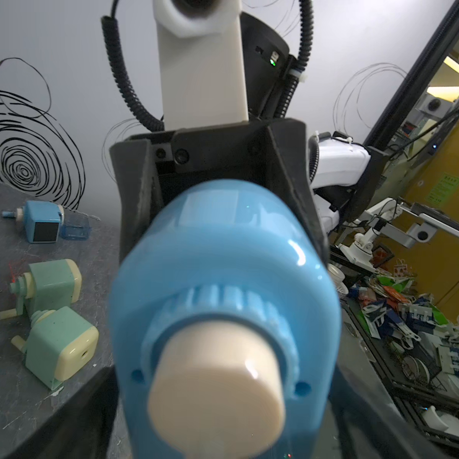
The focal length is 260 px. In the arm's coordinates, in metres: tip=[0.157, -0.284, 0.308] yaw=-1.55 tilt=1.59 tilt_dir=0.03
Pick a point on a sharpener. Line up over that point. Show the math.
Sharpener: at (226, 278)
Where the gripper would land: (221, 377)
Gap right in the image ~ -0.019 m
Gap up in the image ~ -0.013 m, after correcting for the viewing angle (in raw pixels, the point is above the landing spot)
Image right, in the arm's axes = (cos(yaw), sin(yaw)) = (cos(-1.55), sin(-1.55)) = (0.021, -1.000)
Image up, in the arm's axes = (-sin(yaw), cos(yaw)) = (1.000, 0.021)
Move = gap right * image right + gap up * image up = -0.019 * (0.021, -1.000) + (-0.013) * (1.000, 0.021) = (-0.013, 0.019) m
New position = tip + move = (0.157, -0.284) + (-0.013, 0.019) = (0.144, -0.265) m
Length of the move = sqrt((-0.013)**2 + 0.019**2) = 0.023 m
Lined up to begin with (within 0.02 m)? 0.023 >= 0.02, so no
